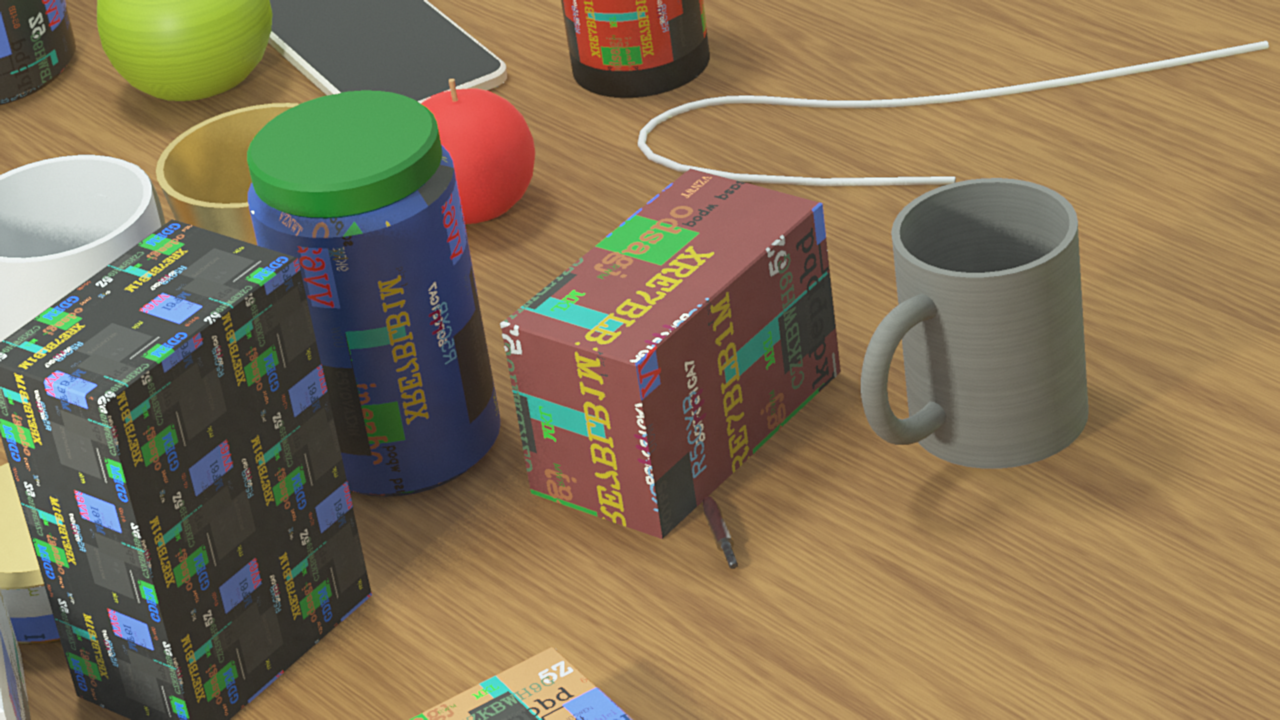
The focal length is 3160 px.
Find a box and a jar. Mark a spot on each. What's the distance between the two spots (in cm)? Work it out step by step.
Box: pixel (182, 475), depth ≈ 109.1 cm
Jar: pixel (381, 283), depth ≈ 118.8 cm
Difference across the image ≈ 9.2 cm
Depth difference = 118.8 - 109.1 = 9.7 cm
Straight-line distance = √(difference across the image² + depth difference²) = √(9.2² + 9.7²) = 13.4 cm
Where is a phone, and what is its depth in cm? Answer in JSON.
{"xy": [381, 47], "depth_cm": 154.7}
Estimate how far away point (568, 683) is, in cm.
109.7
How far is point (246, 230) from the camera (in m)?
1.30
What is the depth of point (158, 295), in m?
1.10
